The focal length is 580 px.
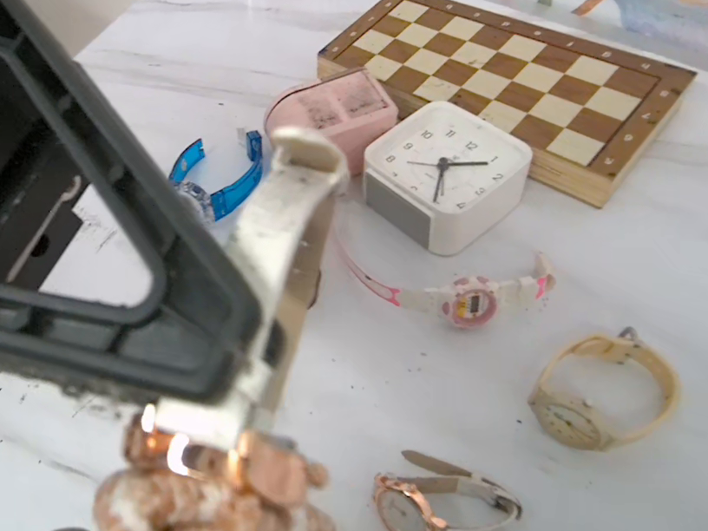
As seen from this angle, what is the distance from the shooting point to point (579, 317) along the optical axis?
42.1cm

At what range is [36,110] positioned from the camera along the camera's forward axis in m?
0.088

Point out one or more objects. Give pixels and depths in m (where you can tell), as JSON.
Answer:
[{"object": "cream watch", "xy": [601, 390], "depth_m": 0.393}, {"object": "watch case", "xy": [203, 457]}, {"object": "white alarm clock", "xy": [443, 172], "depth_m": 0.443}, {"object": "rose-gold watch", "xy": [429, 505], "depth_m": 0.348}, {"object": "pink watch", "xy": [465, 299], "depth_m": 0.400}, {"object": "blue watch", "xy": [213, 181]}]

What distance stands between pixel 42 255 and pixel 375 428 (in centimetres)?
29.4

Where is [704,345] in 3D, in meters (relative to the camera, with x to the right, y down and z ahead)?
(0.182, 0.039, 0.413)

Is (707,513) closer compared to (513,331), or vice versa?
(707,513)

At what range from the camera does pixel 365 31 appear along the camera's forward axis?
549 millimetres

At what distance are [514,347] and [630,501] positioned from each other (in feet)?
0.287

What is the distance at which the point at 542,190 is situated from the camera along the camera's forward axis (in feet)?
1.574

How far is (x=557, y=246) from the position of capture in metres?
0.450

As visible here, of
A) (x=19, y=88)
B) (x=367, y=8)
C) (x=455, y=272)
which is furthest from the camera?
(x=367, y=8)

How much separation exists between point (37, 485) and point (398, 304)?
258 millimetres

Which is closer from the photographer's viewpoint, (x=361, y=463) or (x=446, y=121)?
(x=361, y=463)

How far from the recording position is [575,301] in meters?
0.427

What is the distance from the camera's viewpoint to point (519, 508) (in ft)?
1.153

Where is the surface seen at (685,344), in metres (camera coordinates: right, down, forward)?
(0.173, 0.039, 0.412)

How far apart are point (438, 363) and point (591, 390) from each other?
7.8 centimetres

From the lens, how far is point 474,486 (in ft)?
1.157
